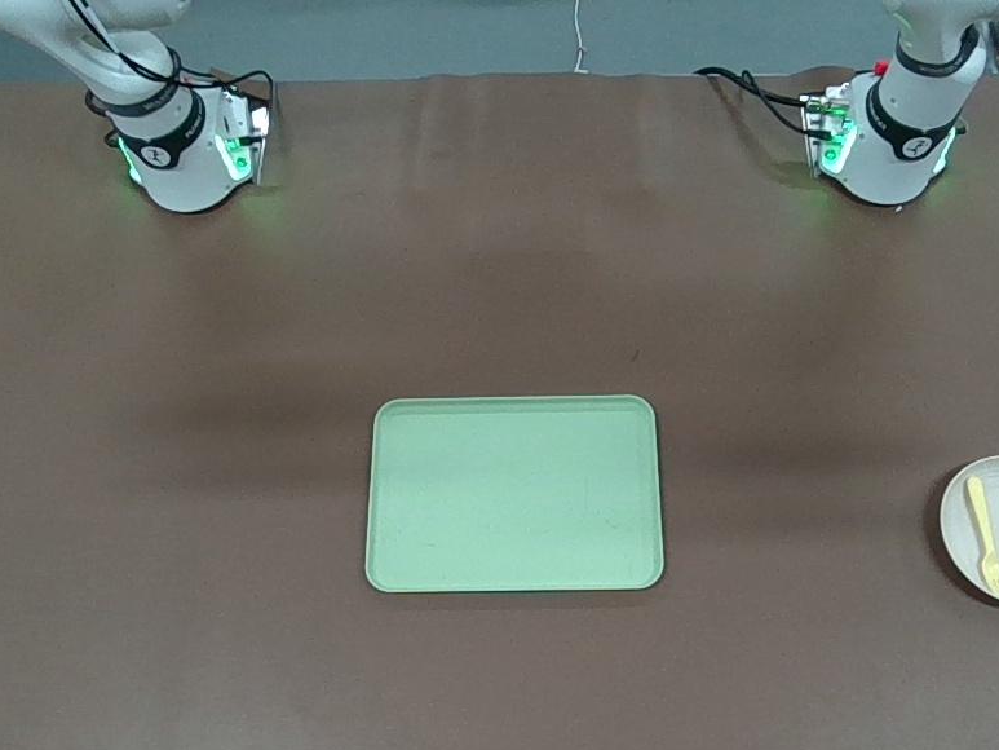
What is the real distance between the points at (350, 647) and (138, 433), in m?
0.43
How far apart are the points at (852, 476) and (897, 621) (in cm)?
19.4
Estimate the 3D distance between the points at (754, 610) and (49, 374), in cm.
102.4
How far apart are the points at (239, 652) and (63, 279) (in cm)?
63.8
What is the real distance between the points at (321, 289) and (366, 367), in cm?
15.1
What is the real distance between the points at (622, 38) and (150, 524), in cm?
207.2
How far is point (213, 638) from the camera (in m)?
1.08
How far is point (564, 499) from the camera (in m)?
1.13
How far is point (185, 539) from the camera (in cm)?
112.3
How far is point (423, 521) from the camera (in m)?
1.12
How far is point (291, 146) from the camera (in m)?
1.35
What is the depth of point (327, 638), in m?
1.07
